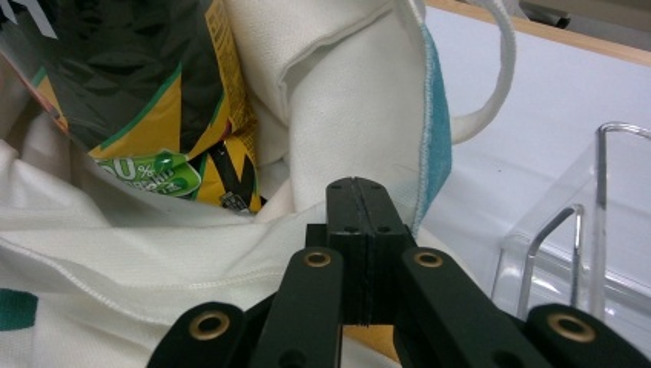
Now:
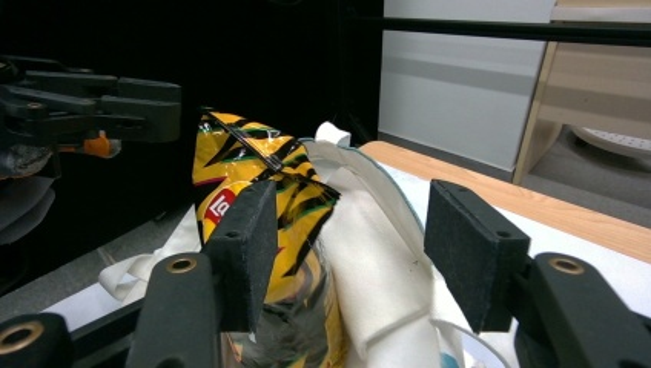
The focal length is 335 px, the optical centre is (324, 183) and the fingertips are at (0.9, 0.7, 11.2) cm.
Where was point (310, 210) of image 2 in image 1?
out of view
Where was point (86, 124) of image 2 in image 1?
out of view
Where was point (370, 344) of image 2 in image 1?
[296, 79]
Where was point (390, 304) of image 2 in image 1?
[320, 10]
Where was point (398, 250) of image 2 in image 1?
out of view
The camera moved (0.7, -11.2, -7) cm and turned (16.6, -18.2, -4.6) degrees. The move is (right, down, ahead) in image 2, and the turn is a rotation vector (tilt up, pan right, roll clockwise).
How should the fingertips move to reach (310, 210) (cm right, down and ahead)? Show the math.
Same point in image 1: out of view, so can't triangulate
Depth ≈ 17.6 cm
Right of the camera = (x - centre x) × depth / focal length = (310 - 324) × 17.6 / 335 = -0.7 cm
Down from the camera = (y - centre y) × depth / focal length = (210 - 183) × 17.6 / 335 = 1.4 cm
Offset = (right, down, depth) - fingertips = (-0.7, 1.4, 17.6) - (0.9, 0.7, 11.2) = (-1.6, 0.7, 6.4) cm
Would closing now pinch that exact spot? no
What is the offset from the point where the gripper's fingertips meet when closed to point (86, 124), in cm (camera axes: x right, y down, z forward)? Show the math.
Same point in image 1: out of view, so can't triangulate
Depth ≈ 19.0 cm
Right of the camera ≈ -13.7 cm
Down from the camera ≈ -3.4 cm
Offset = (right, down, depth) - fingertips = (-13.7, -3.4, 19.0) - (0.9, 0.7, 11.2) = (-14.6, -4.1, 7.8) cm
Would closing now pinch that exact spot? no
